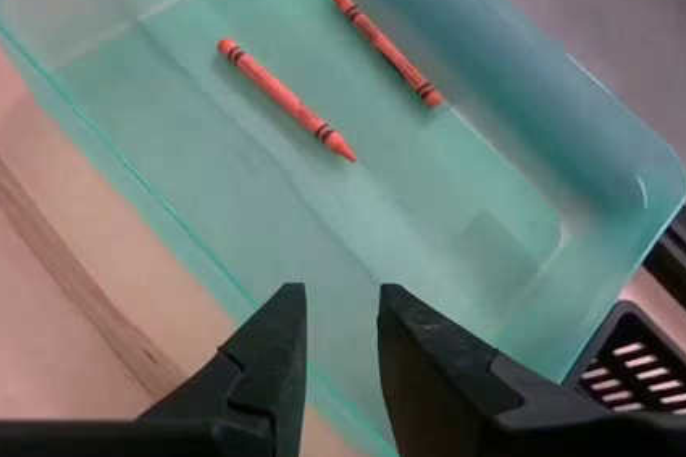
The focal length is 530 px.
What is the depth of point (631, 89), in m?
1.573
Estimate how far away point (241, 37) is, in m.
0.280
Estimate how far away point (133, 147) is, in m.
0.245
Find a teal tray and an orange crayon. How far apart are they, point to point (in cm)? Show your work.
Teal tray: pixel (507, 197), depth ≈ 28.0 cm
Orange crayon: pixel (238, 57), depth ≈ 26.5 cm
Gap across the image ≈ 15.9 cm
Depth gap = 28.0 - 26.5 = 1.5 cm
Straight-line distance = √(gap across the image² + depth gap²) = √(15.9² + 1.5²) = 16.0 cm
